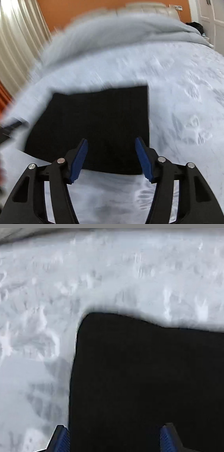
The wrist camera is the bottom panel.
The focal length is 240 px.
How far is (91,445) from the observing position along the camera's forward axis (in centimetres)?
16.9

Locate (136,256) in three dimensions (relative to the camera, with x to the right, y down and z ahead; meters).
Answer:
(0.055, -0.189, 0.527)

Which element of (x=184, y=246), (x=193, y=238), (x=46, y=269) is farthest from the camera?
(x=193, y=238)

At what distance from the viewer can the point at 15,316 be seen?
14.09 inches

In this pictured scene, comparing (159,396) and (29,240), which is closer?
(159,396)

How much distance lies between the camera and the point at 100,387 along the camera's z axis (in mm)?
211

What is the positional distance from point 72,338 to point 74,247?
366 mm

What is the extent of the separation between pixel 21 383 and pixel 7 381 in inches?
0.74

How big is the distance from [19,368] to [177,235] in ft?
1.999

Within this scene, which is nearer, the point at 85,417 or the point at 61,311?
the point at 85,417

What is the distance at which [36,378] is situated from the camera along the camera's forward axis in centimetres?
26.2

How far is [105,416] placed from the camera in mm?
189

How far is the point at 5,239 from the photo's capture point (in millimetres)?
663

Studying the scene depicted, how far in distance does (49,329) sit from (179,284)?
0.239 metres

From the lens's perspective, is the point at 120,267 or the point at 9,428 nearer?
the point at 9,428

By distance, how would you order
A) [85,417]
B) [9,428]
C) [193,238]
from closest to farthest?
[85,417]
[9,428]
[193,238]

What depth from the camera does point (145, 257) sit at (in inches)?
20.53

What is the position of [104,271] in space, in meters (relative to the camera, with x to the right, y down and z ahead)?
(-0.014, -0.133, 0.463)

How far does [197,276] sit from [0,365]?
0.379 metres

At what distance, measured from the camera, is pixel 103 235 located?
0.667 meters

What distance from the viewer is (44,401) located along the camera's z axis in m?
0.238

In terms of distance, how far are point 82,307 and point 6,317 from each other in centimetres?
12.1

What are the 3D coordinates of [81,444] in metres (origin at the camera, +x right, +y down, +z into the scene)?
(-0.023, 0.078, 0.170)
